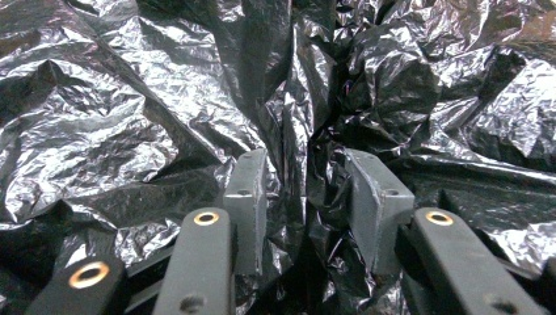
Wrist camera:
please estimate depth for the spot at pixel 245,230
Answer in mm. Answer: 78 mm
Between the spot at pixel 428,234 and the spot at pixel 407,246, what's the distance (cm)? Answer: 0.8 cm
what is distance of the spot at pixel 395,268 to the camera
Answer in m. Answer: 0.080 m
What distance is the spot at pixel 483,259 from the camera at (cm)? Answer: 5.7 cm
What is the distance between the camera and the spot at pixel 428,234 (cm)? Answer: 6.5 cm
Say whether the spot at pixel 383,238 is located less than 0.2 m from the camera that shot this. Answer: yes
